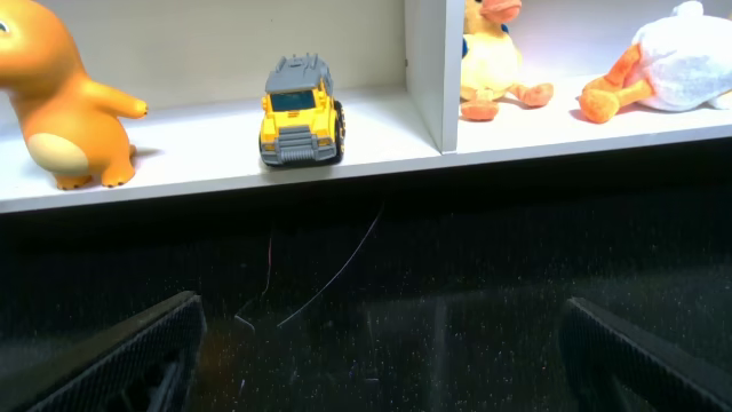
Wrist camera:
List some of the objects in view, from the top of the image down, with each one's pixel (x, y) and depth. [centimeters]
1. yellow plush duck: [491, 61], 33.3 cm
2. white plush toy: [682, 61], 28.5 cm
3. yellow toy truck: [302, 121], 24.8 cm
4. orange dinosaur figurine: [71, 127], 27.1 cm

